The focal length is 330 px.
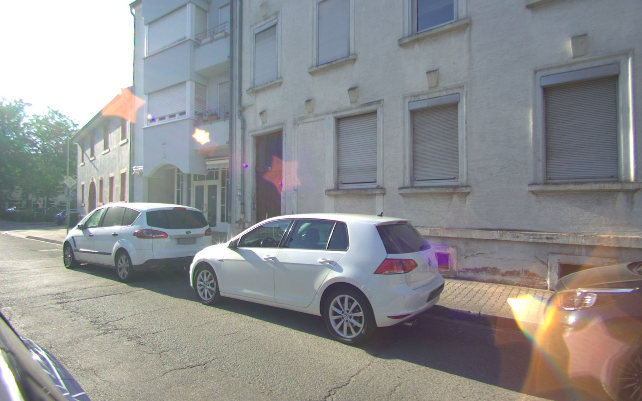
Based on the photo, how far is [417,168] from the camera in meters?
7.25

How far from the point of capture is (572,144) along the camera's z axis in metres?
5.61

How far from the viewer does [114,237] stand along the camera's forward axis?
7060mm

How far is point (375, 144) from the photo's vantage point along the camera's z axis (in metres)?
7.85

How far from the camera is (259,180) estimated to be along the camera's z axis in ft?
33.7

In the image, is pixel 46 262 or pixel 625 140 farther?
pixel 46 262

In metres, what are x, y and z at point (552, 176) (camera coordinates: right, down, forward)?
(4.10, -0.39, 5.78)

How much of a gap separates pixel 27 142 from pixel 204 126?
5546 centimetres

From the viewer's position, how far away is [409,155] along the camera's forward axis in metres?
7.21

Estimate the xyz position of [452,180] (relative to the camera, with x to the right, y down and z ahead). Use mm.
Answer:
(2778, -363, 6798)

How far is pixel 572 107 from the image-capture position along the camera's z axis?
560cm

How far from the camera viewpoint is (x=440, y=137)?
693 cm

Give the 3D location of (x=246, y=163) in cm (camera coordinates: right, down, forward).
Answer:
(-217, -107, 1037)

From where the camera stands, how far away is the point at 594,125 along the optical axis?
5.44m

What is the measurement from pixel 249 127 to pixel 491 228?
7227 mm

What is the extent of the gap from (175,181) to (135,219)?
352 inches

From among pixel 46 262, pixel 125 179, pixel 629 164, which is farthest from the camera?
pixel 125 179

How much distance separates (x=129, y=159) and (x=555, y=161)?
16172mm

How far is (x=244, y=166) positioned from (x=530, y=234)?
773 centimetres

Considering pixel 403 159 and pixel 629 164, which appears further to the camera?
pixel 403 159

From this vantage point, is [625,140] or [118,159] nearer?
[625,140]

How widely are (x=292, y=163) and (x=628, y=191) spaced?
6.83m

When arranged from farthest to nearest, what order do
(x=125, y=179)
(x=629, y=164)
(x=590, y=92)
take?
1. (x=125, y=179)
2. (x=590, y=92)
3. (x=629, y=164)
